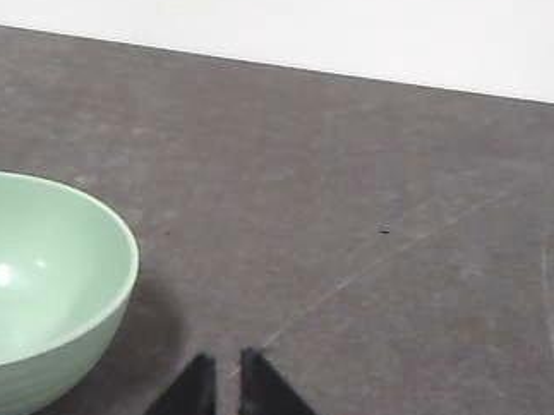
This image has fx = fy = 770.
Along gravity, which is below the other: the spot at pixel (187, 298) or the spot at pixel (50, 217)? It's the spot at pixel (187, 298).
